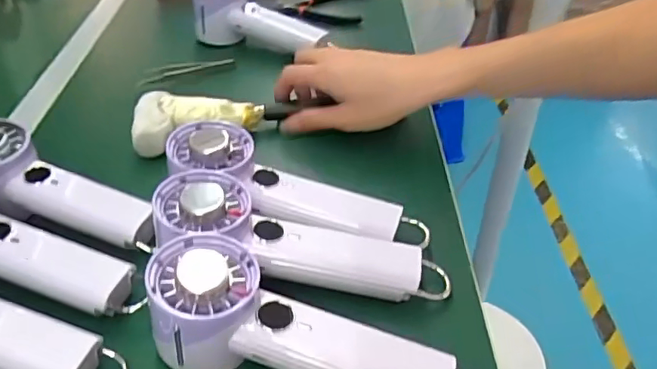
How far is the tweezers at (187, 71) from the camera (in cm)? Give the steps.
Edge pixels: (141, 80), (234, 58)
Actual span across the line of sight ≈ 10.5 cm
Span in the image = √((234 - 141)² + (80 - 58)²) = 96 px
Focal length ≈ 540 px
Distance from the camera = focal length × actual span / span in the image = 540 × 10.5 / 96 = 59.1 cm
